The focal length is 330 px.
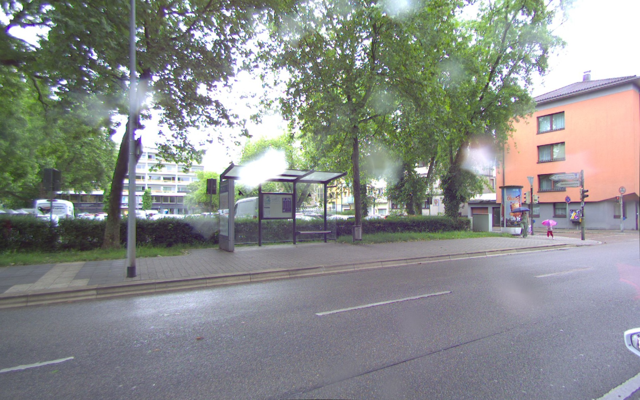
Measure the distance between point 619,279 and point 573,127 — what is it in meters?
29.3

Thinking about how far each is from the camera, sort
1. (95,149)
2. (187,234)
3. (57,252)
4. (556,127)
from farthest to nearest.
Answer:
(95,149), (556,127), (187,234), (57,252)

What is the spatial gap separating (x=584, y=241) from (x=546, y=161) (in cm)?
1886

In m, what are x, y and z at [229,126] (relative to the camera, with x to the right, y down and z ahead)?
(-3.89, -3.05, 13.78)

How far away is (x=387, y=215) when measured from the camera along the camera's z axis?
62.6 ft

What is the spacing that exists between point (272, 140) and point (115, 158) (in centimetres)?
3180

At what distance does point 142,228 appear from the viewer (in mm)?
12354

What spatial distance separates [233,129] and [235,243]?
15.4 ft

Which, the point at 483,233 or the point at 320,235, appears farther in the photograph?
the point at 483,233

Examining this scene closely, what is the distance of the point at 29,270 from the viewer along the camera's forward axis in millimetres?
7383

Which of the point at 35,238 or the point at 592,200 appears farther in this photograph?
the point at 592,200

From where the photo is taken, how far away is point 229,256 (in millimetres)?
9557

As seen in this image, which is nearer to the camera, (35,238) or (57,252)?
(57,252)

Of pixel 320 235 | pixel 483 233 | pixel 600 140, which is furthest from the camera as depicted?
pixel 600 140

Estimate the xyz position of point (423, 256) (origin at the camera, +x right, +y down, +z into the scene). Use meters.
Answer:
(3.26, 1.67, 10.63)

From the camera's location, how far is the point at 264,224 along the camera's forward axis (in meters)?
15.7

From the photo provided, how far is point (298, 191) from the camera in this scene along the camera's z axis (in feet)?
162

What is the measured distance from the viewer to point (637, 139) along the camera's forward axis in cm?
2760

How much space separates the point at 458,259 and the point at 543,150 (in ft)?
95.0

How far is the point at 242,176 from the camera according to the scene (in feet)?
41.2

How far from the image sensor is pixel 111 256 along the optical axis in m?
9.31

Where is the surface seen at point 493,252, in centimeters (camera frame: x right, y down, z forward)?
(637, 180, 1225)

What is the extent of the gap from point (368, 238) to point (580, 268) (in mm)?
7410
